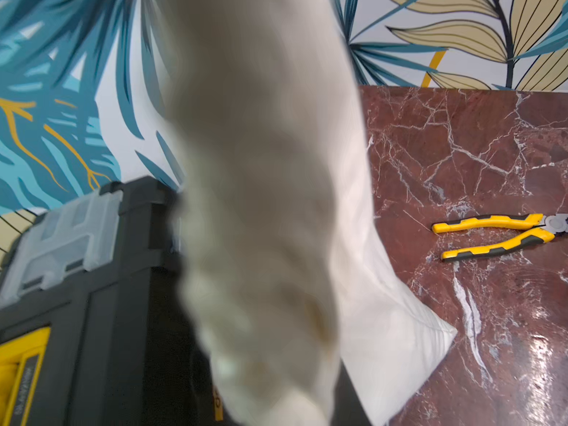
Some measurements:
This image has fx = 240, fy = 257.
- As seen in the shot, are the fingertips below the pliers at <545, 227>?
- Yes
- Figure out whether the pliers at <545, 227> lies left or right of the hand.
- Right
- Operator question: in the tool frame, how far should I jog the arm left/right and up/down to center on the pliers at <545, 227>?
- 11.5in to the right, 2.6in down
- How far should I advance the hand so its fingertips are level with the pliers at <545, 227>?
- Roughly 7.5in
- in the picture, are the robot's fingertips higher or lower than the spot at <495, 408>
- Higher
